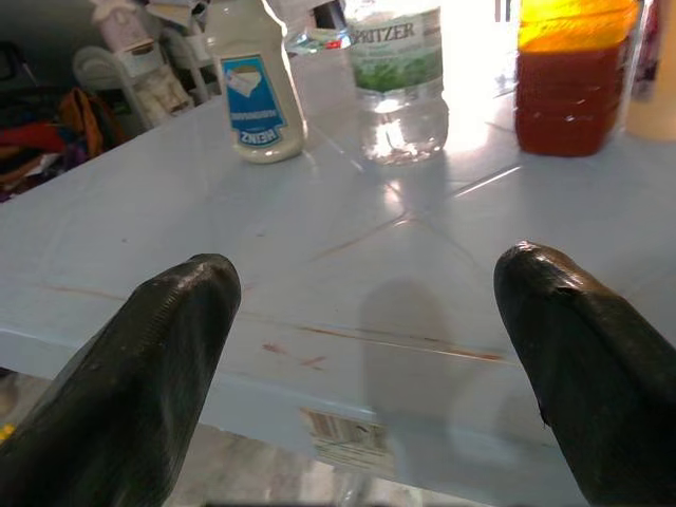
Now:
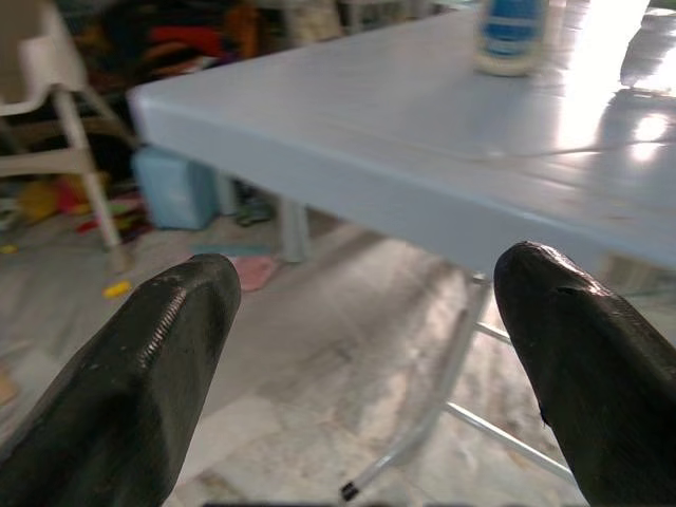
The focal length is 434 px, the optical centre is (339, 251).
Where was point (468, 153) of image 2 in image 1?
hidden
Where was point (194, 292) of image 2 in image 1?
on the gripper
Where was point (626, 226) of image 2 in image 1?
[320, 370]
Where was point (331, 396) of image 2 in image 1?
[263, 477]
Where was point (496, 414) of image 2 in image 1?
hidden
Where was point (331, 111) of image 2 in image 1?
[74, 261]
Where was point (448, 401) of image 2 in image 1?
hidden
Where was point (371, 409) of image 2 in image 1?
[306, 476]
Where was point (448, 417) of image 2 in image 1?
hidden
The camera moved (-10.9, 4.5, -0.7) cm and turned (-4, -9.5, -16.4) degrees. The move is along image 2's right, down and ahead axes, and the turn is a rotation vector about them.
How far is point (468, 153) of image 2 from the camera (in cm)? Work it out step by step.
Same point in image 1: hidden, so can't triangulate
Depth by eye ≈ 23.9 cm
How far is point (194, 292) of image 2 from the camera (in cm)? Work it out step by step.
Same point in image 1: it moves with the camera, so can't triangulate
Depth by eye ≈ 7.8 cm
